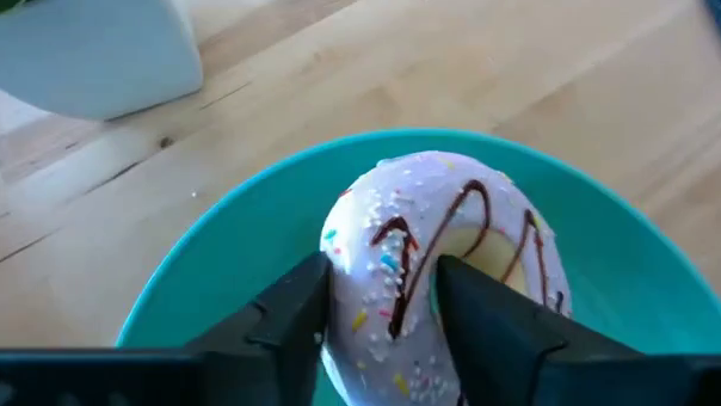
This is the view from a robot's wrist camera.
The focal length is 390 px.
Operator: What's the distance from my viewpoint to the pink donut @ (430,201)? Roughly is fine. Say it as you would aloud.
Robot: ten centimetres
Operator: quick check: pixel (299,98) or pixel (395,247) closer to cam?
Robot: pixel (395,247)
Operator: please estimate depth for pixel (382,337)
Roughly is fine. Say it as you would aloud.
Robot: nine centimetres
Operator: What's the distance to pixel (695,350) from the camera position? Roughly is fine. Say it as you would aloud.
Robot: thirteen centimetres
